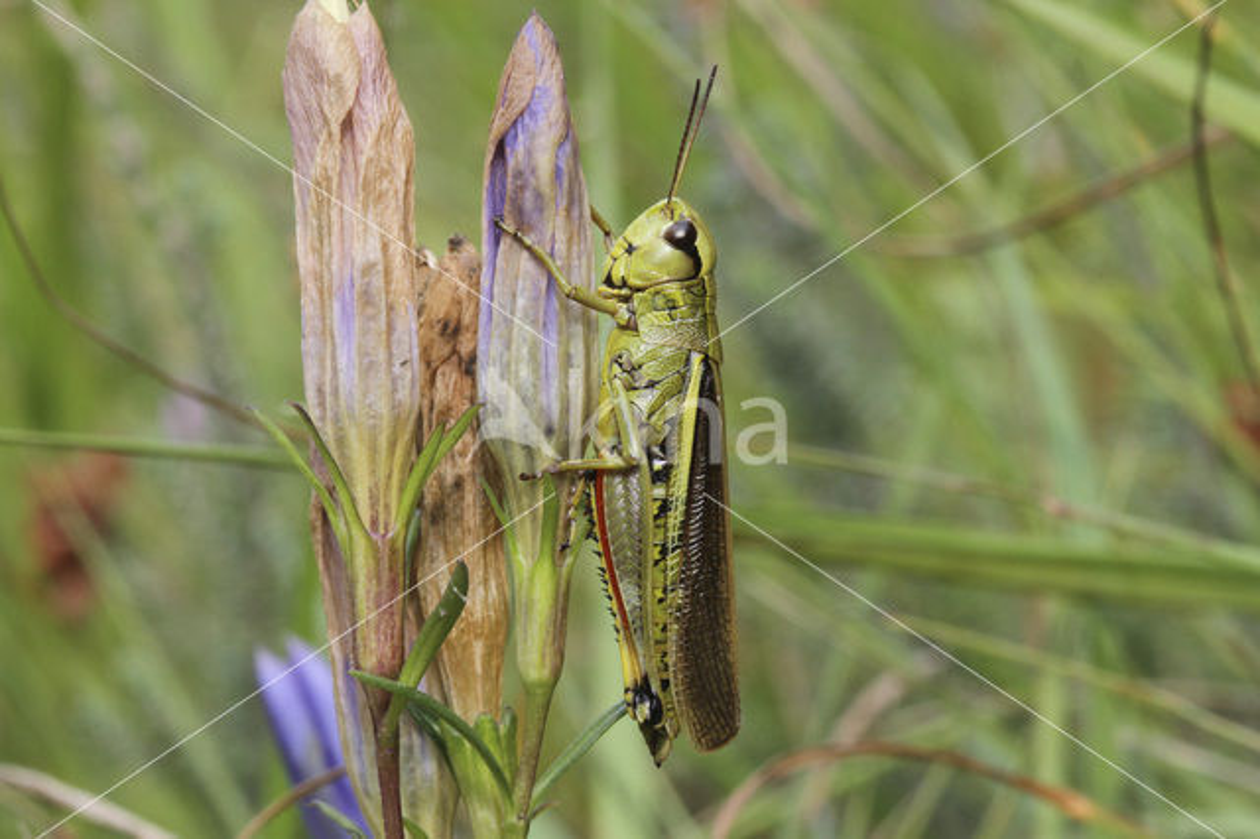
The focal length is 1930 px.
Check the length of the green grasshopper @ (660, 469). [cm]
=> 4.3 cm.
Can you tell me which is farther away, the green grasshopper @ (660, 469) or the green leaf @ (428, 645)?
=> The green grasshopper.
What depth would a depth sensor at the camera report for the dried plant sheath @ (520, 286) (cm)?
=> 10.5 cm.
